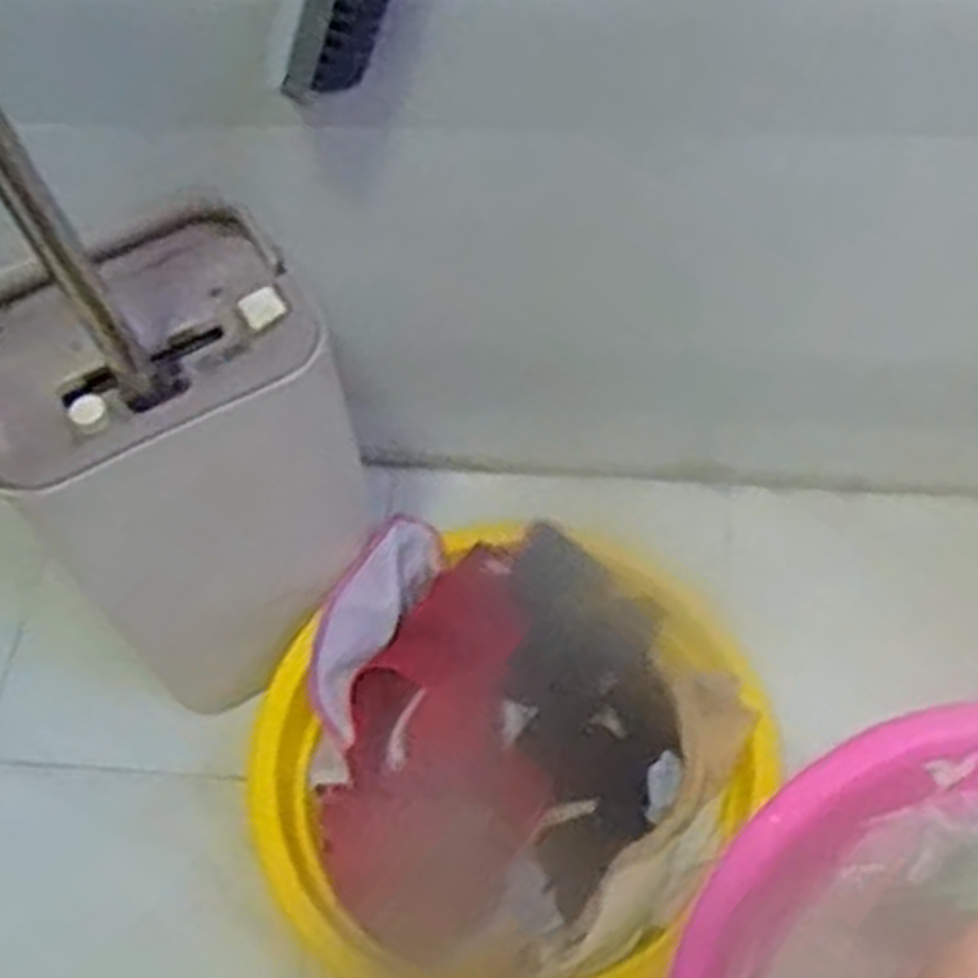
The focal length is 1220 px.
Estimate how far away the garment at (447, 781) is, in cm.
87.8
